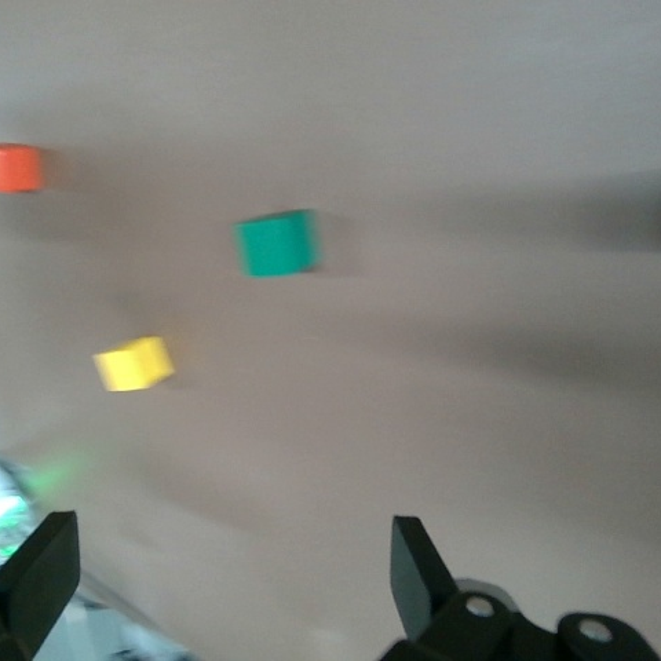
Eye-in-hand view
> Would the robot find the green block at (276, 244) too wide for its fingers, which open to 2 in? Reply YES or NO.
YES
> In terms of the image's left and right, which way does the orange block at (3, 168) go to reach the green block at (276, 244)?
right
